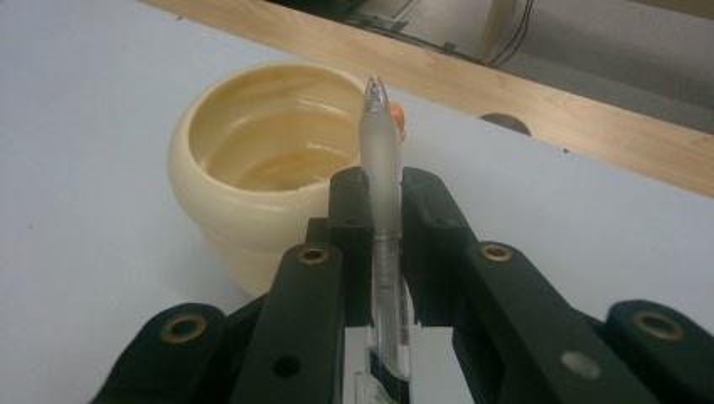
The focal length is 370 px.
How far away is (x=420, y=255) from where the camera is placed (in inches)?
3.26

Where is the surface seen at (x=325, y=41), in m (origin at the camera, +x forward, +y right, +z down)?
(0.397, -0.033, -0.175)

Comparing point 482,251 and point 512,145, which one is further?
point 512,145

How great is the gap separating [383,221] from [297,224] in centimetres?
4.7

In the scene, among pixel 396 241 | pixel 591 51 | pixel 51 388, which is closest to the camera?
pixel 396 241

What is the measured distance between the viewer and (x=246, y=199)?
0.134 metres

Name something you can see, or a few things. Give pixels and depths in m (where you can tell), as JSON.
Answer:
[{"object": "clear pen", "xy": [381, 159]}, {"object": "cream ribbed cup", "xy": [253, 159], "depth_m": 0.216}]

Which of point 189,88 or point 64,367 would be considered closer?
point 64,367

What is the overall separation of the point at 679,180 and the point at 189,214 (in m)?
0.355

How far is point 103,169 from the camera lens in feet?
0.877

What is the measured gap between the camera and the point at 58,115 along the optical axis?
0.990 feet

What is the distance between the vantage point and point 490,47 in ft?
4.972

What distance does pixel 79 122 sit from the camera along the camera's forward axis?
29.7 centimetres

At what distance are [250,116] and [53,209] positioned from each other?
16.6cm

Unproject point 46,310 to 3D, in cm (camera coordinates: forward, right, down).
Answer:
(20.8, -17.8, 6.2)

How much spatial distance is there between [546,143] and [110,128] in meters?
0.346

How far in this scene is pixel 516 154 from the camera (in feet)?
0.912

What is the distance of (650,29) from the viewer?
5.366 ft
